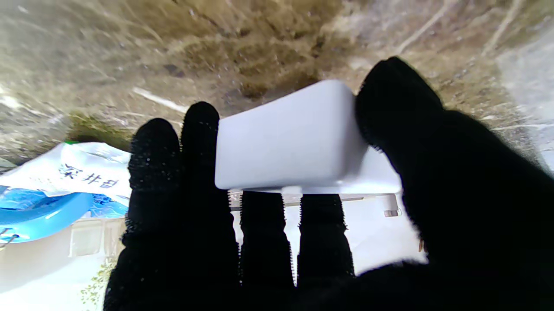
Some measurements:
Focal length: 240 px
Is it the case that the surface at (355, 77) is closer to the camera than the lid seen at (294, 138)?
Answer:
no
